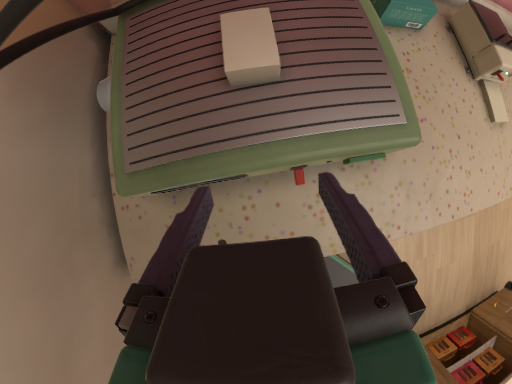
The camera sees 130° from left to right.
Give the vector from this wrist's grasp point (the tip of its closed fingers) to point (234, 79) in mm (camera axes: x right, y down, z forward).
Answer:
(-31, -126, 67)

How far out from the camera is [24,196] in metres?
0.218

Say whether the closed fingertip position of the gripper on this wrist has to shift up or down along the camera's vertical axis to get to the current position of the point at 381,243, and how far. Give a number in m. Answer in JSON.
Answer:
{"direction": "down", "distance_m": 0.024}

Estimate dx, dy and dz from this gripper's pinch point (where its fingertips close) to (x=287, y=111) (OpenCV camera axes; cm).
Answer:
(3.0, -9.2, 8.1)

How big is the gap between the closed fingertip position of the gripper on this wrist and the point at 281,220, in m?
0.229

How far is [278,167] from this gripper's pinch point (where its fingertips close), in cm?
10.7

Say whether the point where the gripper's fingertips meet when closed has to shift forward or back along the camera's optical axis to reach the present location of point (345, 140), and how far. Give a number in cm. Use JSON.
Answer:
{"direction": "forward", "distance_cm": 8.2}

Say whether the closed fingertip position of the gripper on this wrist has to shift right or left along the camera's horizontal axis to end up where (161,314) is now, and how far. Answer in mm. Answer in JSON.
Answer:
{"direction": "left", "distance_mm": 35}

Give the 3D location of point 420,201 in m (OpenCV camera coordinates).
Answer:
(0.327, 0.019, 0.367)

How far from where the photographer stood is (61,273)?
0.872 ft

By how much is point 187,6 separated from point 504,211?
254.3 cm

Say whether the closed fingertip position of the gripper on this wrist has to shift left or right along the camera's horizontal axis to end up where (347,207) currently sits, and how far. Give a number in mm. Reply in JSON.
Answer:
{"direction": "right", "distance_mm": 42}

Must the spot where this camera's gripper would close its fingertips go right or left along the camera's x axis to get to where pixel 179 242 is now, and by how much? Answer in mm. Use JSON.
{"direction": "left", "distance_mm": 45}

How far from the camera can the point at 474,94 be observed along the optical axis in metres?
0.341

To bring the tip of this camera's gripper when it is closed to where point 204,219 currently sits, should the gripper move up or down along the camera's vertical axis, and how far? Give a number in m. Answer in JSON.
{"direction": "down", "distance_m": 0.020}

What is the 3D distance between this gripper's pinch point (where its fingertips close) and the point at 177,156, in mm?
144

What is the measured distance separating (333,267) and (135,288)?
110.3 centimetres

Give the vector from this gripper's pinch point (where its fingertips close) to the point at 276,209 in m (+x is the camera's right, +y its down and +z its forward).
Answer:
(0.029, 0.032, 0.220)

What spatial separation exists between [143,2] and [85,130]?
28.9 cm

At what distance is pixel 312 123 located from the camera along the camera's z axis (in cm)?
24.8
